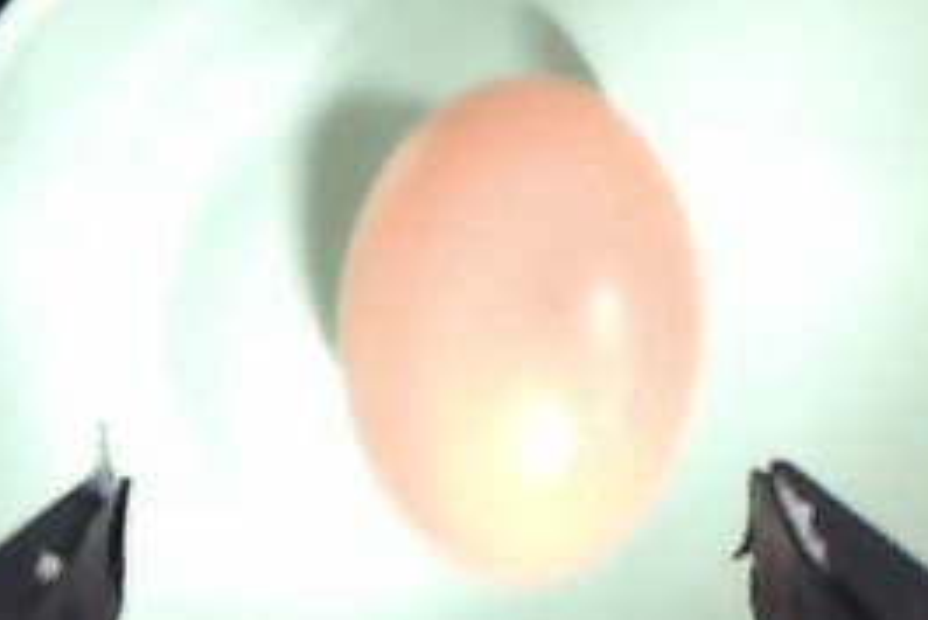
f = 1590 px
The distance from the camera to the egg seen at (523, 260) is 0.186 m.
A gripper closing on the egg seen at (523, 260) needs an opening of about 0.044 m.
